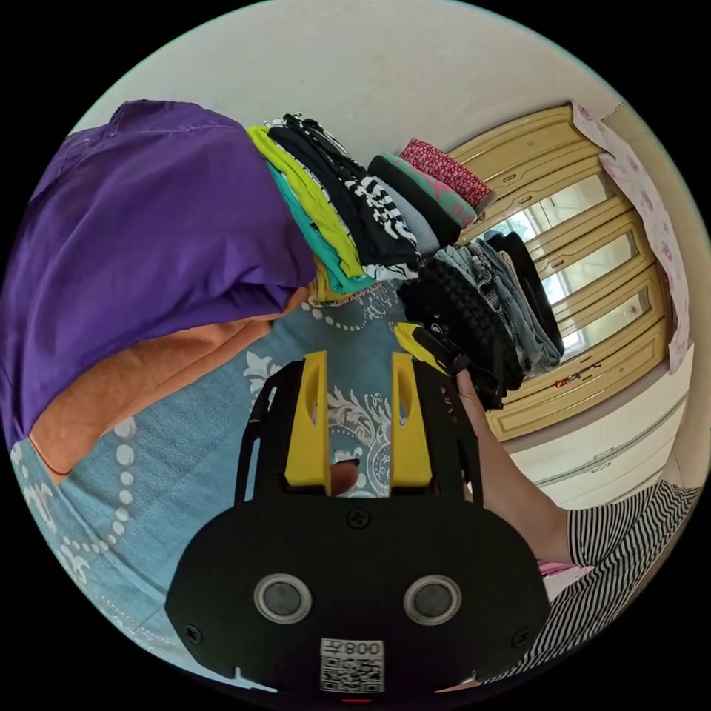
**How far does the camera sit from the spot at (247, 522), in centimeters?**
4.3 cm

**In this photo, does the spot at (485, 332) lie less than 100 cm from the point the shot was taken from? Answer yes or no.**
yes

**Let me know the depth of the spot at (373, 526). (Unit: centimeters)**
4.5 cm

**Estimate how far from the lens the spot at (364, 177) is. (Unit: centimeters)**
20.9 cm

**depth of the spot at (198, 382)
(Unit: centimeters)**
15.2 cm

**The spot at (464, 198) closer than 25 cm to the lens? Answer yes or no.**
no

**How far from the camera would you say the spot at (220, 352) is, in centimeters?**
16.3 cm

